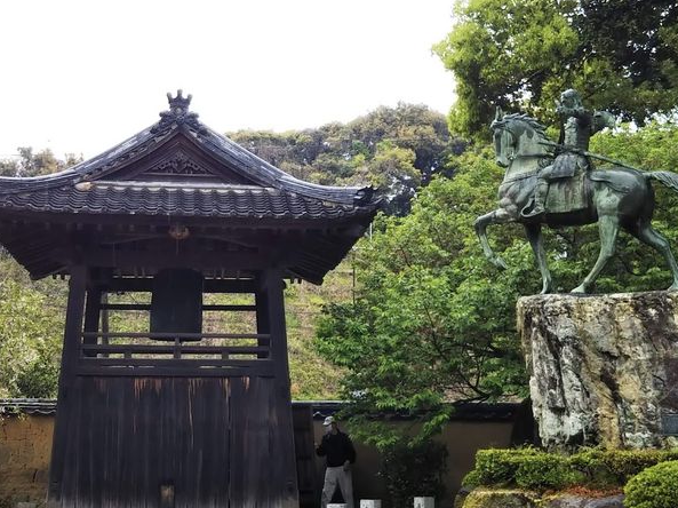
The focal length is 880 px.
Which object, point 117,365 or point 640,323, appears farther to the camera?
point 117,365

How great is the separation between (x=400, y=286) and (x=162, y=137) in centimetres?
527

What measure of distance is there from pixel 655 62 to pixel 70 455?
14693mm

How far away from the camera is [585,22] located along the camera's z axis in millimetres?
20175

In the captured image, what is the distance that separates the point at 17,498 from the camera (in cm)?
1707

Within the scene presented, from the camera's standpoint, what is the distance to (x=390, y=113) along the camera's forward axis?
198 ft

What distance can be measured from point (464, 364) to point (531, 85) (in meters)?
8.17

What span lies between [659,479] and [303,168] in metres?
48.9

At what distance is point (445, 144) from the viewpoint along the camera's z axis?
2259 inches

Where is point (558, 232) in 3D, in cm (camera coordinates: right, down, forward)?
(425, -41, 1694)

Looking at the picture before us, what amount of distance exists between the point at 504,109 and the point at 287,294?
2627cm

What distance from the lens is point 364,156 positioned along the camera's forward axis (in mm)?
55102

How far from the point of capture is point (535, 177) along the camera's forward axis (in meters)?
11.9

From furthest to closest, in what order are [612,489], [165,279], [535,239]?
[165,279] > [535,239] > [612,489]

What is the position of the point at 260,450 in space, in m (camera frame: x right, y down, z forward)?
(-1.26, 3.12, 13.97)

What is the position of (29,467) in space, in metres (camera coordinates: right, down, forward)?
(-6.12, 4.21, 17.32)

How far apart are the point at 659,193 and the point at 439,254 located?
5.26m

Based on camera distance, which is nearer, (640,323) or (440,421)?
(640,323)

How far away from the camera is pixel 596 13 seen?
2003 cm

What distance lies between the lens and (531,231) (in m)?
12.2

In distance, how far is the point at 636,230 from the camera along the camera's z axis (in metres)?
11.6

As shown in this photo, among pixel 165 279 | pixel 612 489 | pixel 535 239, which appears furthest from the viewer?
pixel 165 279
